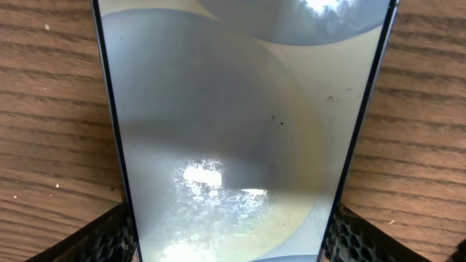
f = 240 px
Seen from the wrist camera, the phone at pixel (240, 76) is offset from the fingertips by 0.3 cm to the right.
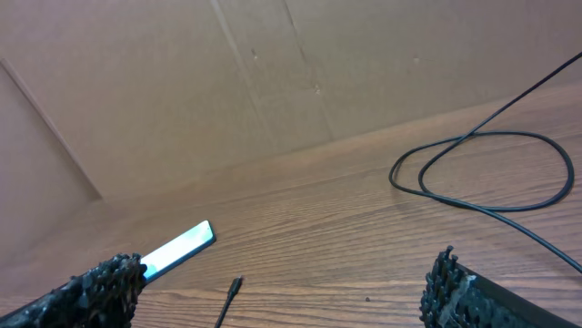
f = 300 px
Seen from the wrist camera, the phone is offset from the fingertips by 17.7 cm to the left.
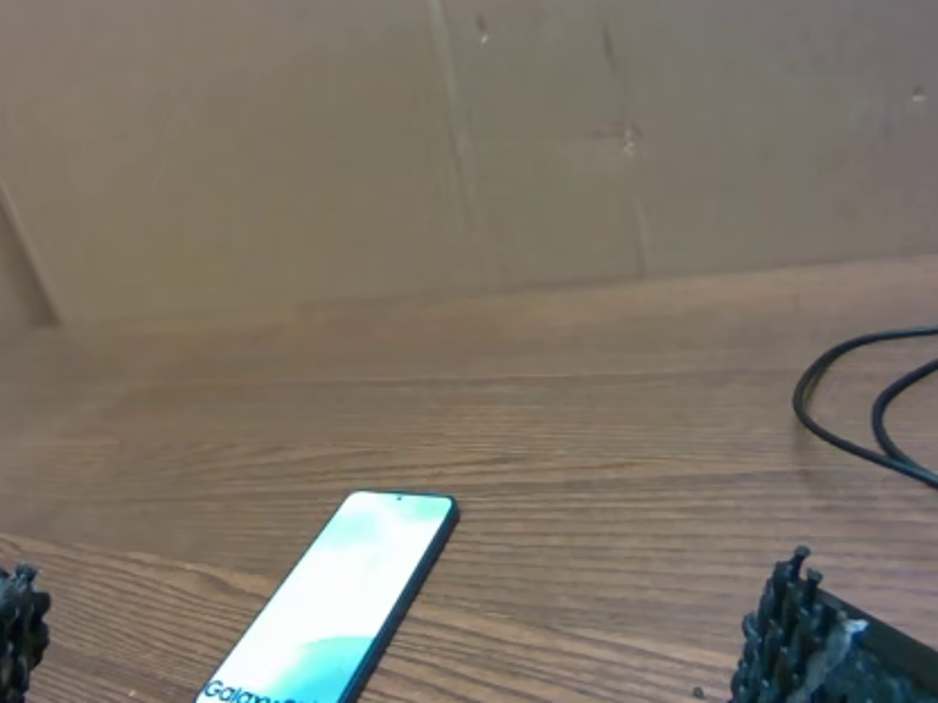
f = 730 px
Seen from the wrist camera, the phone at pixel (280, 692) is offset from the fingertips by 5.5 cm to the left.
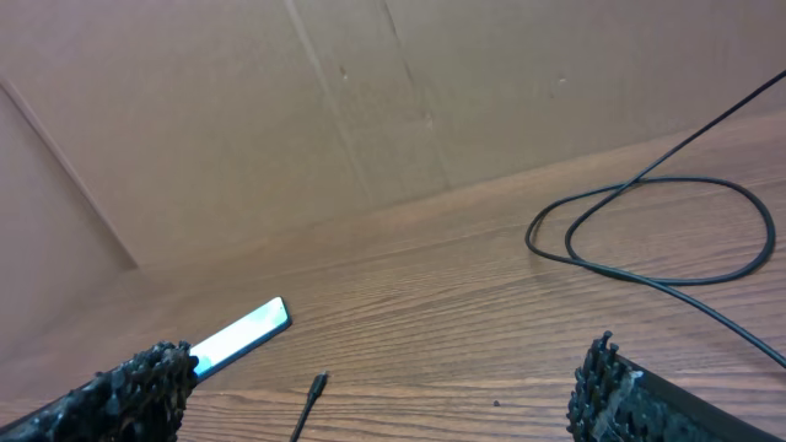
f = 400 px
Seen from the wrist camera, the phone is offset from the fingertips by 18.1 cm to the left.
